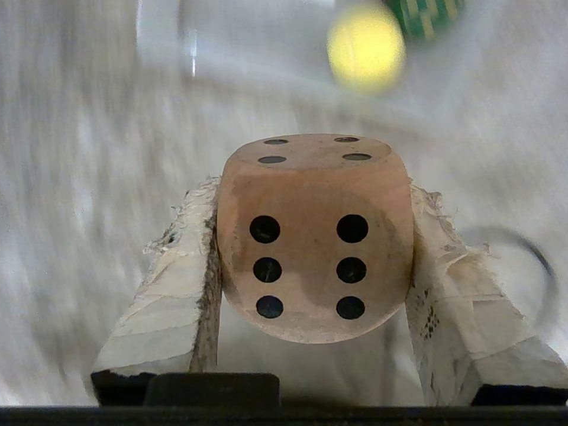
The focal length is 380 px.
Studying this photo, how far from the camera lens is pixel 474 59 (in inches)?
14.73

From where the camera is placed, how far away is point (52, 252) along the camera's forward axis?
48.7 cm

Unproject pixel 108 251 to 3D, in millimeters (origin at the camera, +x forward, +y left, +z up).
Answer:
(484, 227, -49)

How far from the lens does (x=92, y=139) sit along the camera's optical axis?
16.55 inches

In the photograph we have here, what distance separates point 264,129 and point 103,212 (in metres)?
0.224

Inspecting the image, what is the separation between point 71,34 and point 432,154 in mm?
394

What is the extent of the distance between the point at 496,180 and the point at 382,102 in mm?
160

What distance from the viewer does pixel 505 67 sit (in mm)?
377

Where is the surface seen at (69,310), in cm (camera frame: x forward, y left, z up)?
(53.0, 30.6, -13.9)

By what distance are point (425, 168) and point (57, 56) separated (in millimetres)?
407

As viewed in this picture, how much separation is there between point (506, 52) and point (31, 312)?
67.1 centimetres

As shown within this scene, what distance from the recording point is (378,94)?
39.1 cm

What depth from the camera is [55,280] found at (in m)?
0.508

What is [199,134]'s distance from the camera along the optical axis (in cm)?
41.5

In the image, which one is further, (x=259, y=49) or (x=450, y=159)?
(x=450, y=159)

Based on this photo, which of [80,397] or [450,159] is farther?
[80,397]

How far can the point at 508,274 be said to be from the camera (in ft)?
1.587

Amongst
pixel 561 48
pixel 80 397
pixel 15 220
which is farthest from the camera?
pixel 80 397

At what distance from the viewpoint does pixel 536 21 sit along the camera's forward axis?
35.9 cm

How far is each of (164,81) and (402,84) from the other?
0.799ft

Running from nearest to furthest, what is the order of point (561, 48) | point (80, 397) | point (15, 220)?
point (561, 48)
point (15, 220)
point (80, 397)

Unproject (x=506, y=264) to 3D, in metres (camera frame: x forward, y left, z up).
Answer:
(0.477, -0.277, -0.065)

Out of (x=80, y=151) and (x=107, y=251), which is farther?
(x=107, y=251)
